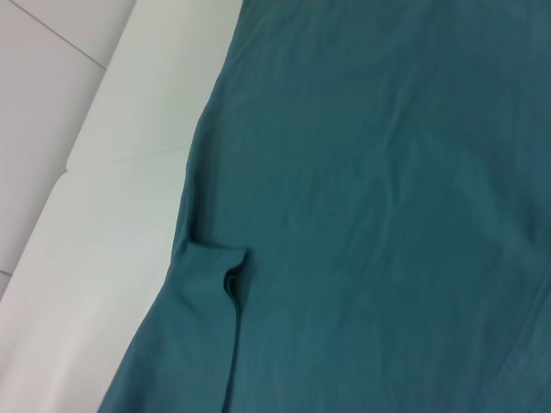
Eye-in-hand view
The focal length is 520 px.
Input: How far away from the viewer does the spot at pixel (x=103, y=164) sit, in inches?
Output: ~29.8 inches
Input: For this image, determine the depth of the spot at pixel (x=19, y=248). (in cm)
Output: ~83.2 centimeters
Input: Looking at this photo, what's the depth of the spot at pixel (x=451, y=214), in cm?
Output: ~35.0 centimeters
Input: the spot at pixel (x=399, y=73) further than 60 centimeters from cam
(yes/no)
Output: no
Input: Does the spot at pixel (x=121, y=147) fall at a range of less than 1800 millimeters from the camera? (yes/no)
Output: yes
